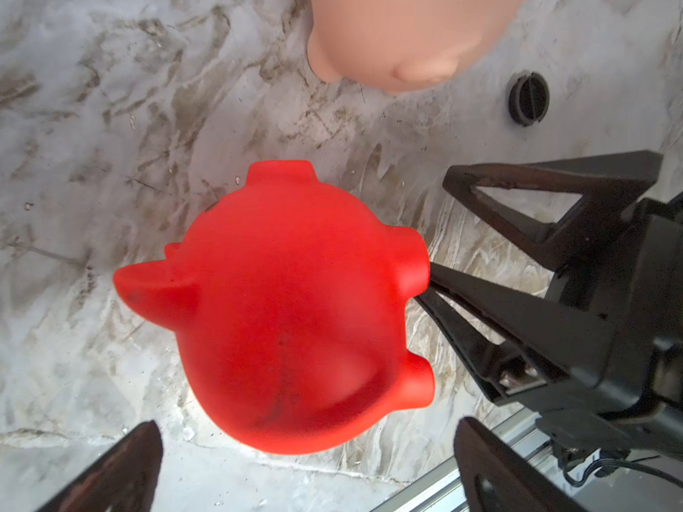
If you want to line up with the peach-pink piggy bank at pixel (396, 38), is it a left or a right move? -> From the hand's current position, the peach-pink piggy bank at pixel (396, 38) is to the right.
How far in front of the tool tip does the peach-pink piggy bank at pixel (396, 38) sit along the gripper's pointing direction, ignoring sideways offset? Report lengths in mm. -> The fingertips would draw level with the peach-pink piggy bank at pixel (396, 38) after a forward move of 89 mm.
